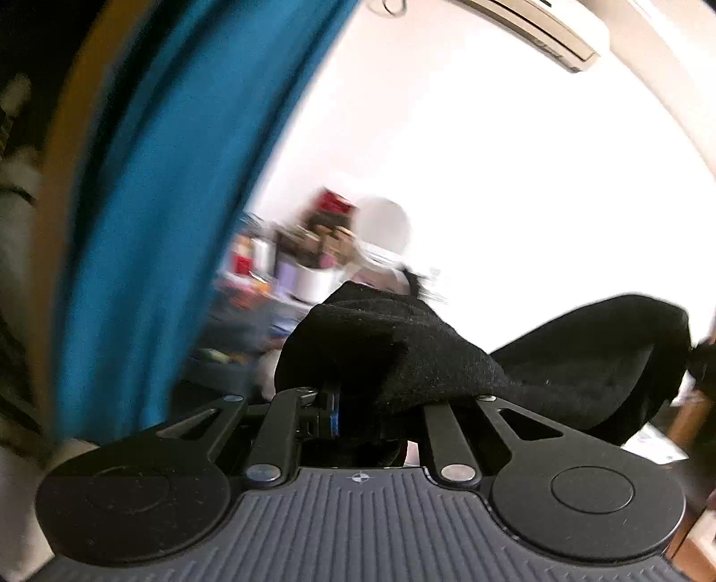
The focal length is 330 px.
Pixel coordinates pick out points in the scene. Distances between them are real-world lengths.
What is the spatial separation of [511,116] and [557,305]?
2.618ft

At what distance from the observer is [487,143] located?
1.087m

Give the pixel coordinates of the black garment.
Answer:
(402, 353)

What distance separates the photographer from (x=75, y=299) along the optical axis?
1.003ft

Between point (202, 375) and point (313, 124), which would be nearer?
point (202, 375)

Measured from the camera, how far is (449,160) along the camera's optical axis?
3.582 ft

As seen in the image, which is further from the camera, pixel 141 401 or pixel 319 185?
pixel 319 185

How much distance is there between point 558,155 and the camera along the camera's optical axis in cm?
111.5

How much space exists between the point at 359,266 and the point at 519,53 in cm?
114.7

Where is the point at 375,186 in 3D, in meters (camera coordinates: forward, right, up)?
(1.092, 0.052, 0.376)

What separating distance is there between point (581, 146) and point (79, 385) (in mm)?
1747

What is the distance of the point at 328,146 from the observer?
104.9 centimetres

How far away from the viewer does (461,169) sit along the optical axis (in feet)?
3.617

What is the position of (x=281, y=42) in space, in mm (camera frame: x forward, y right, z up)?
(383, -116, 381)

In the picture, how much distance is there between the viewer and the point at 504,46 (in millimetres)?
994

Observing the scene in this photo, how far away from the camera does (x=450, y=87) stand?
1.030m

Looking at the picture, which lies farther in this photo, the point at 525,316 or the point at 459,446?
the point at 525,316

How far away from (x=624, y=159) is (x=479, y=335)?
45.34 inches
